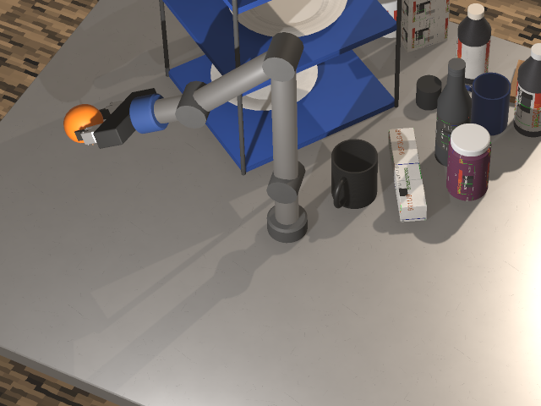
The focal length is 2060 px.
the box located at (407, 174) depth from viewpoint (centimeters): 362
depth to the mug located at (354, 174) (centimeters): 356
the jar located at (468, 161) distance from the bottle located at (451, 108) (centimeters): 10
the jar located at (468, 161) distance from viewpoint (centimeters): 355
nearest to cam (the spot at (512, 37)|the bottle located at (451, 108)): bottle located at (451, 108)
